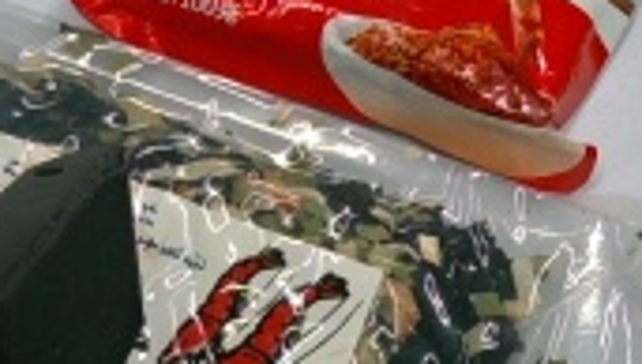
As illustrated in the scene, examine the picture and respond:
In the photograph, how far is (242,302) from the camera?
6.90 inches

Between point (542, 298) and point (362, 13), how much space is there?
8.6 centimetres

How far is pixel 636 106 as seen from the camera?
0.229 metres

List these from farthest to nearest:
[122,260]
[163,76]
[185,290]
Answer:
[163,76], [185,290], [122,260]

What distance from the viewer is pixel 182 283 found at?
176 mm

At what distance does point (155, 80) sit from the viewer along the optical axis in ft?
0.695

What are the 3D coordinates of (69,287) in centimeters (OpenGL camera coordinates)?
(-2.7, -1.1, -8.8)

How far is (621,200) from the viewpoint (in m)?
0.211

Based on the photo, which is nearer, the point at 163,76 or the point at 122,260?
the point at 122,260

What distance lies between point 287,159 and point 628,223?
0.288 feet

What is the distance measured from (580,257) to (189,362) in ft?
0.313

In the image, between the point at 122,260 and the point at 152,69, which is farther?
the point at 152,69

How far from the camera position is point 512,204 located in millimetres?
200

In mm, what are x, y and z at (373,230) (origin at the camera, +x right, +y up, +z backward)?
(12, -12, -190)

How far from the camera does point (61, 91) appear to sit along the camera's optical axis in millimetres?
207

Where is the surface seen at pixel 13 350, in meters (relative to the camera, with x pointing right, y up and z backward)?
(-0.028, -0.015, -0.074)

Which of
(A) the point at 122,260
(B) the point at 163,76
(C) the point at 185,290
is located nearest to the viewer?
(A) the point at 122,260

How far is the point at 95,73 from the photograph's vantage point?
0.212 metres

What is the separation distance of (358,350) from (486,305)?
0.032 metres

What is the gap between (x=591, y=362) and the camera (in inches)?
6.88

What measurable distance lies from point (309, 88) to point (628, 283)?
94 mm

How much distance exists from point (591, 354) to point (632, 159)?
0.066 meters
